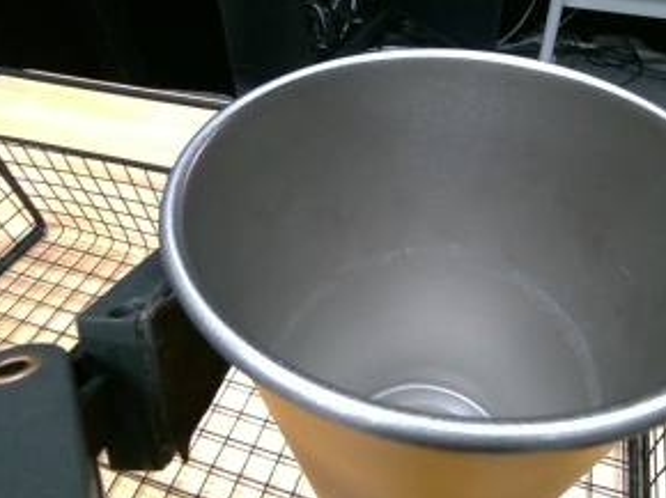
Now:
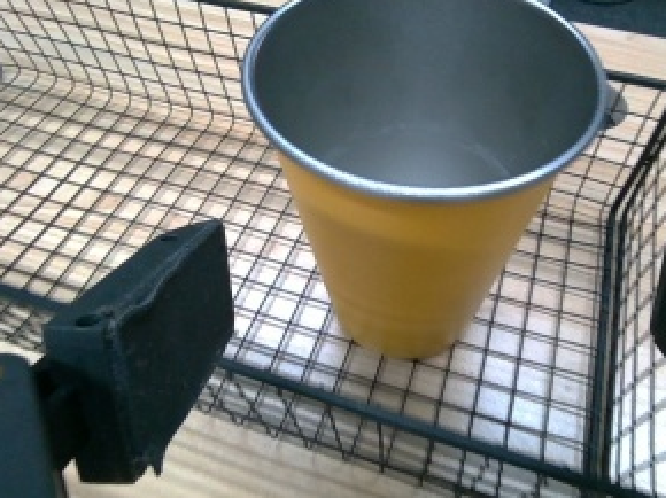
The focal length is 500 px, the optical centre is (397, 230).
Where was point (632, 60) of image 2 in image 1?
hidden
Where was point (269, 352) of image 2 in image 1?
out of view
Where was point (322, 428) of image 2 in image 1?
out of view
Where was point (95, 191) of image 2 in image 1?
hidden
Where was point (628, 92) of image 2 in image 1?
hidden
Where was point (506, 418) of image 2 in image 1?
out of view
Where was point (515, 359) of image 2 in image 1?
out of view
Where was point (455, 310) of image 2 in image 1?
out of view
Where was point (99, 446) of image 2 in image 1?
on the gripper
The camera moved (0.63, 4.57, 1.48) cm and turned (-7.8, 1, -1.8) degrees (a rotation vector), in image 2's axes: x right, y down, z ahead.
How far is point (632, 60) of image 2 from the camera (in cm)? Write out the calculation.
In image 1: hidden, so can't triangulate
Estimated depth ≈ 31.5 cm
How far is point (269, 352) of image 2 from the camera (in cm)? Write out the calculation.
In image 1: out of view, so can't triangulate
Estimated depth ≈ 19.6 cm
